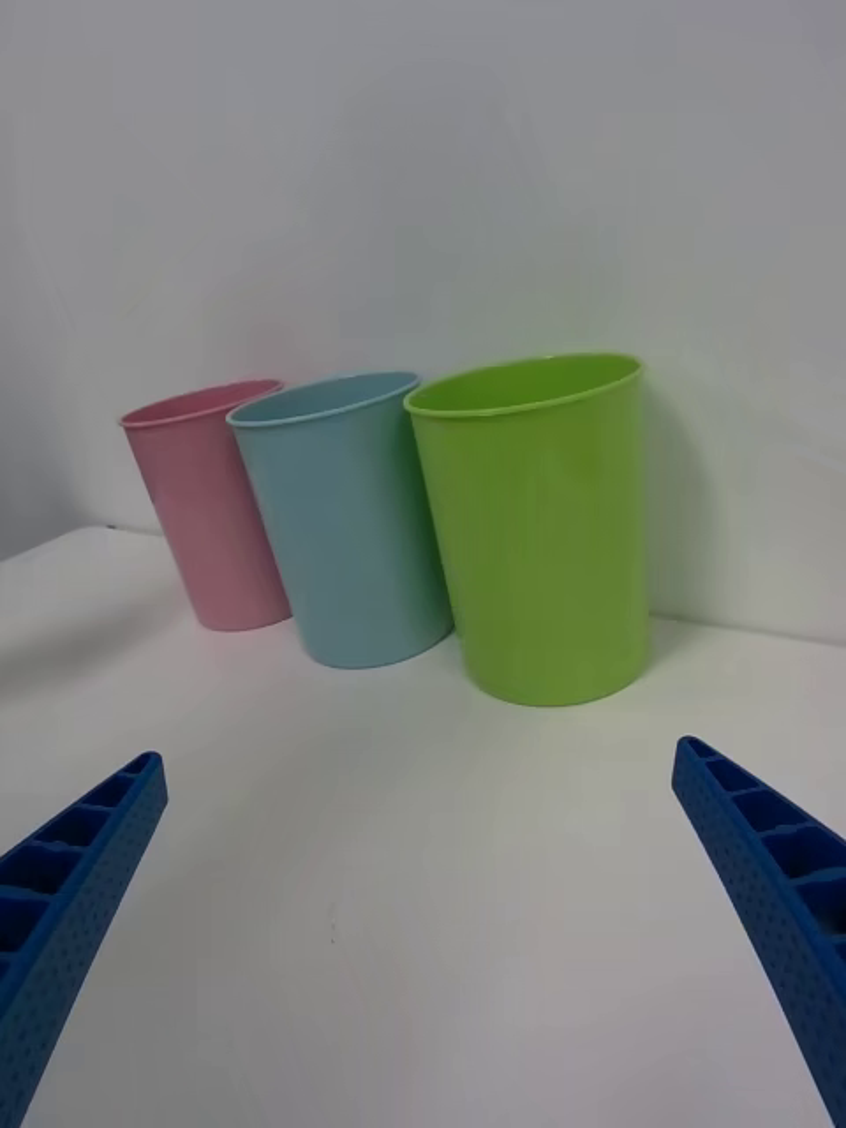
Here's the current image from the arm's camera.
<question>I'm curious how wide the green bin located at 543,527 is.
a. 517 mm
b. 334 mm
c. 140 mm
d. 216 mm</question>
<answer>c</answer>
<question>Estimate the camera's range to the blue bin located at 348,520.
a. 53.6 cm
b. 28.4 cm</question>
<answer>a</answer>
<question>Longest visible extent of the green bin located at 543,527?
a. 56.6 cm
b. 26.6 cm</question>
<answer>b</answer>
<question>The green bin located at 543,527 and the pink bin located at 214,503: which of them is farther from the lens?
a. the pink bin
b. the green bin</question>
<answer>a</answer>
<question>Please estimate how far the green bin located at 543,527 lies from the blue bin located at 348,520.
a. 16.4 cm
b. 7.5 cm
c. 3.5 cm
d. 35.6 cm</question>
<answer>a</answer>
